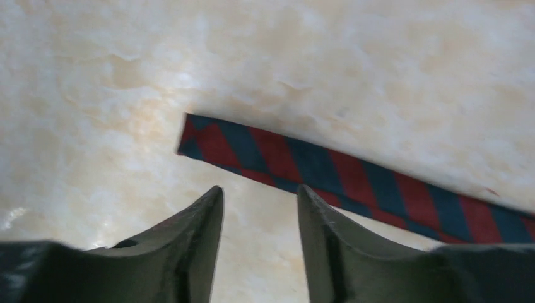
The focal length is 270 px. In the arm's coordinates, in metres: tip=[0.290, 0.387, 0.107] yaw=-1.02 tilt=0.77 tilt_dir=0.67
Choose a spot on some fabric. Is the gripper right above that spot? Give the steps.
Fabric: pixel (274, 159)
Where the gripper would land: (273, 168)
Gap right in the image ≈ 0.000 m
Gap up in the image ≈ 0.007 m
Image right, in the arm's axes = (cos(yaw), sin(yaw)) = (cos(-1.02), sin(-1.02)) = (0.523, -0.852)
Image up, in the arm's axes = (-sin(yaw), cos(yaw)) = (0.852, 0.523)
Move = gap right * image right + gap up * image up = 0.000 * (0.523, -0.852) + 0.007 * (0.852, 0.523) = (0.006, 0.004) m
Goal = tip + move = (0.290, 0.387) + (0.006, 0.004) = (0.296, 0.391) m
Distance to move = sqrt(0.006^2 + 0.004^2) = 0.007 m
Lined up (within 0.02 m)? 0.007 < 0.02, so yes
